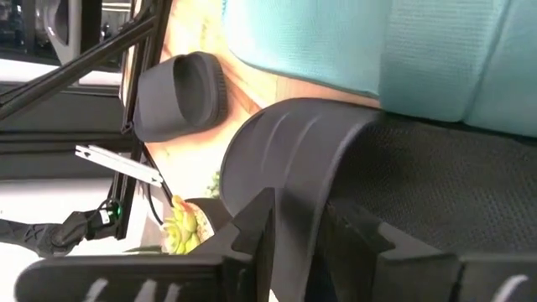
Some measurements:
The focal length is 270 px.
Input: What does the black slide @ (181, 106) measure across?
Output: About 9.0 cm
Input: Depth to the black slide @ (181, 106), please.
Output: About 31.5 cm
